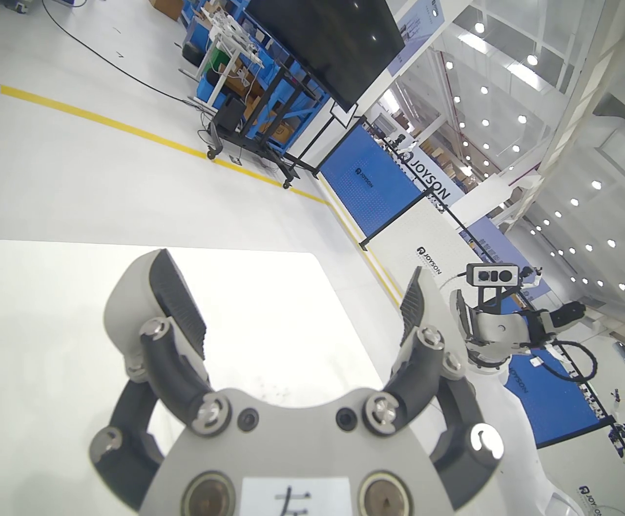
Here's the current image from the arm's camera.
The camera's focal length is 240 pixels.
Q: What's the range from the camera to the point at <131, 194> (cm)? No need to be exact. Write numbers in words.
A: One hundred thirty centimetres
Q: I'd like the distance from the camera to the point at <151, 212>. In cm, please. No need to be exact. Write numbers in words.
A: One hundred thirty-three centimetres
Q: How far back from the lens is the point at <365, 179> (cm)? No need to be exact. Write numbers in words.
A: Three hundred forty-four centimetres
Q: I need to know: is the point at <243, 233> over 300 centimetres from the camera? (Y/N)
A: N
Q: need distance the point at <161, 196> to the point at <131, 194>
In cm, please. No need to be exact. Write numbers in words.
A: Seventeen centimetres
